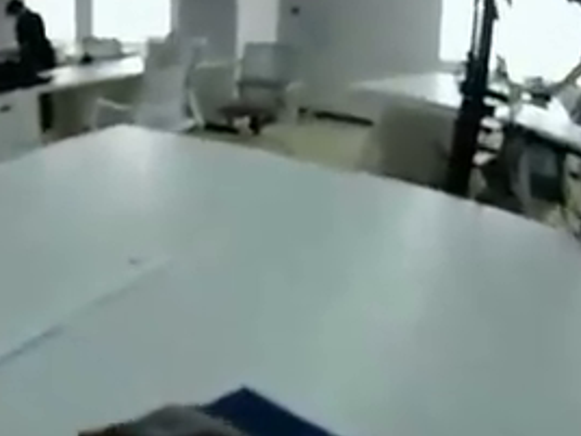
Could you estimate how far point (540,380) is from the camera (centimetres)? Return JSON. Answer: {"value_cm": 34.6}
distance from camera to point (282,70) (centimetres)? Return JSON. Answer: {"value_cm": 371.9}
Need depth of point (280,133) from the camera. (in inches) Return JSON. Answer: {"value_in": 171.2}
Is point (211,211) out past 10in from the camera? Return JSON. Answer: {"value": true}
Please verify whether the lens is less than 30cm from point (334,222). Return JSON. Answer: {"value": false}
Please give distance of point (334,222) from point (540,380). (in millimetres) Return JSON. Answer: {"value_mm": 347}
